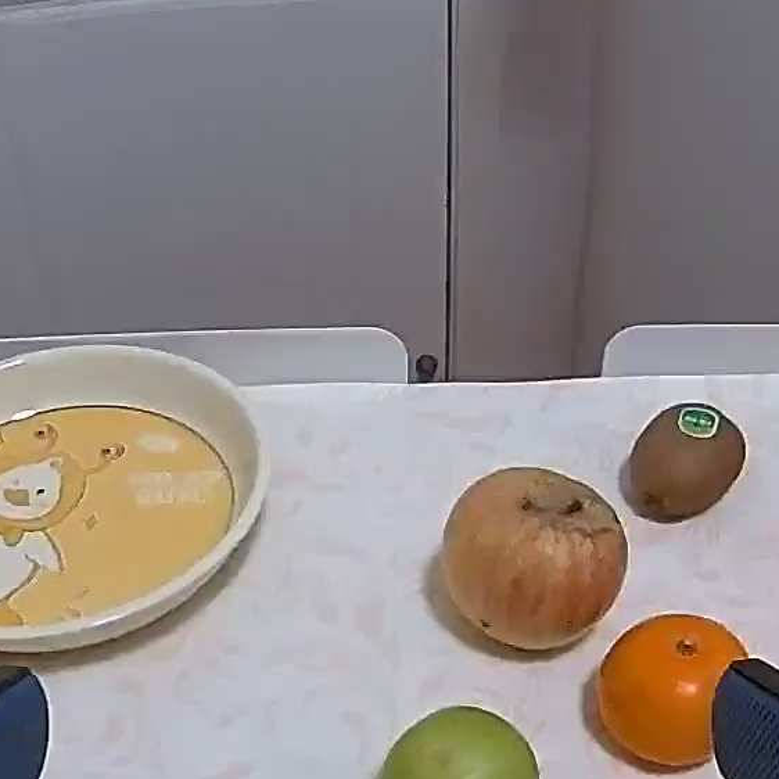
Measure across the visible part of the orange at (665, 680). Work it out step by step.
Physical size ≈ 5.5 cm
Edges: (638, 758), (689, 616)
Size in pixels = √((689 − 638)² + (758 − 616)²) = 151 px
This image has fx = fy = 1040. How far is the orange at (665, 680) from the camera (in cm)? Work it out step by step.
Distance = focal length × physical size ÷ size in pixels = 1040 × 5.5 ÷ 151 = 37.9 cm
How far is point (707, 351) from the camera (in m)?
0.54
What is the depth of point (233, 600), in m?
0.43
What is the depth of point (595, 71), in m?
1.29
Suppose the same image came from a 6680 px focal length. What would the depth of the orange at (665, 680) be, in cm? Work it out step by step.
Distance = focal length × physical size ÷ size in pixels = 6680 × 5.5 ÷ 151 = 243.3 cm
